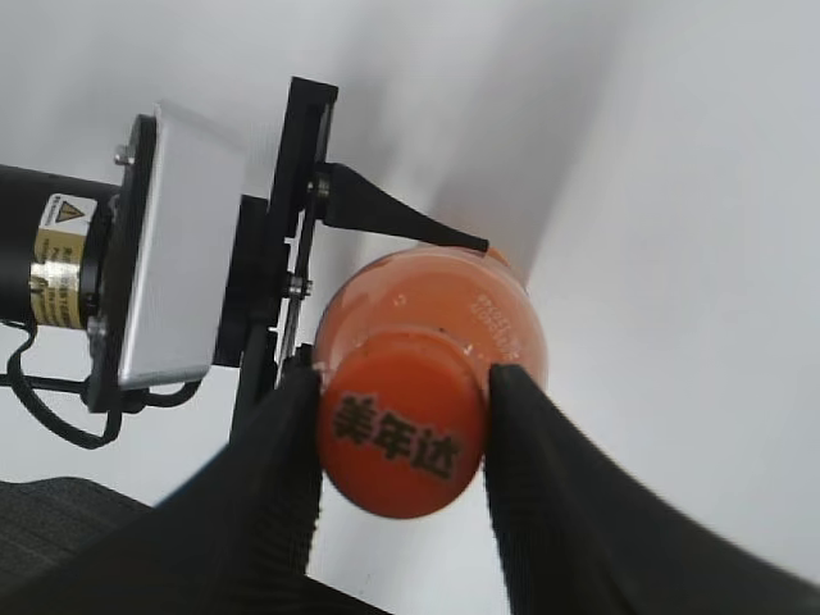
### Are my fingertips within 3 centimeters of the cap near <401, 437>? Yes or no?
Yes.

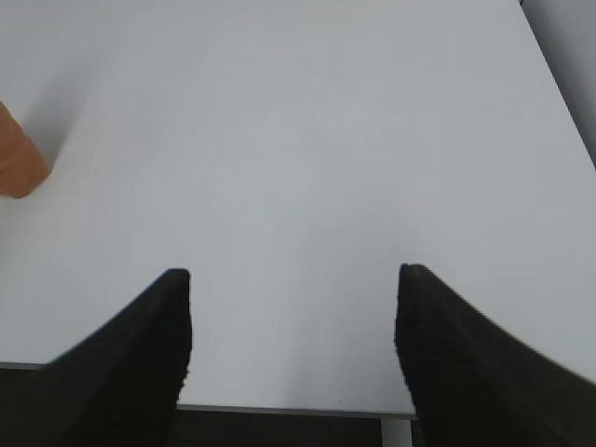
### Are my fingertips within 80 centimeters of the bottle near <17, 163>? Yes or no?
Yes.

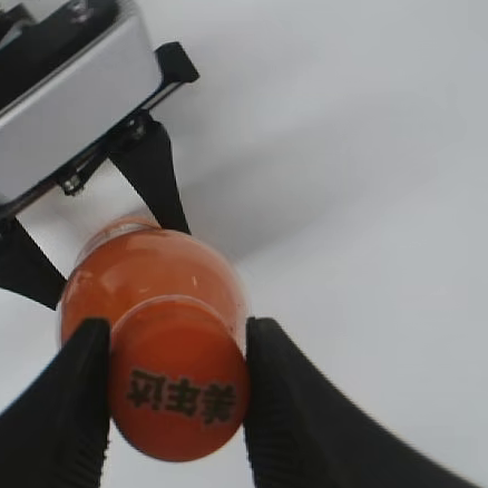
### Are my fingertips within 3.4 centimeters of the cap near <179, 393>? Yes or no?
Yes.

